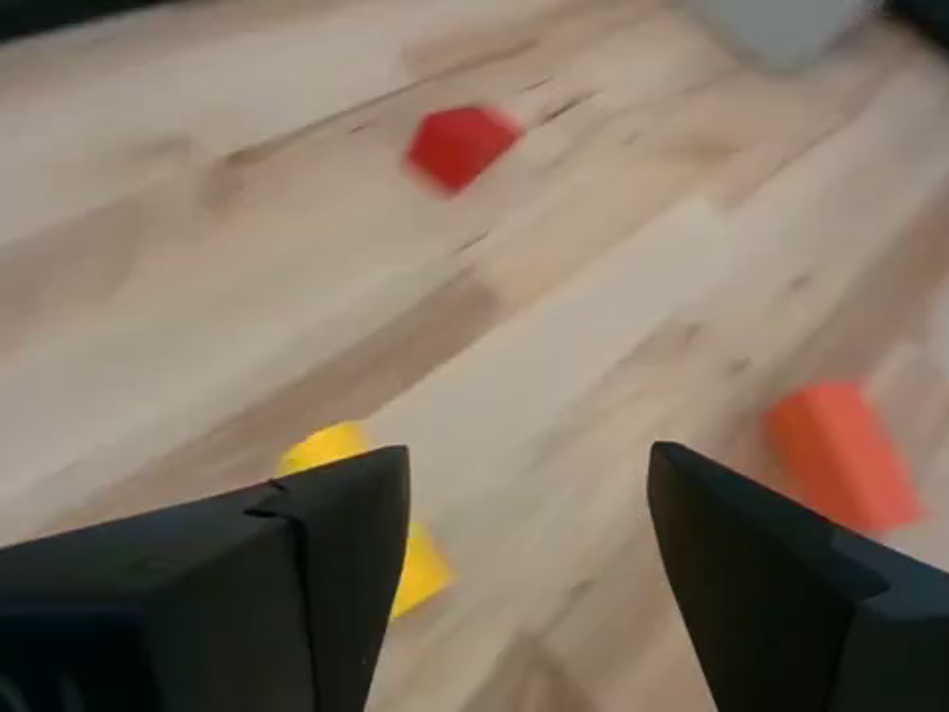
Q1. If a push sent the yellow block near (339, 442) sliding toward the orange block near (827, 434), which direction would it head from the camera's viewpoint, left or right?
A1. right

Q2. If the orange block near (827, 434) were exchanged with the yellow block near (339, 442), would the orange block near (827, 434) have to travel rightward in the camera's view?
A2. no

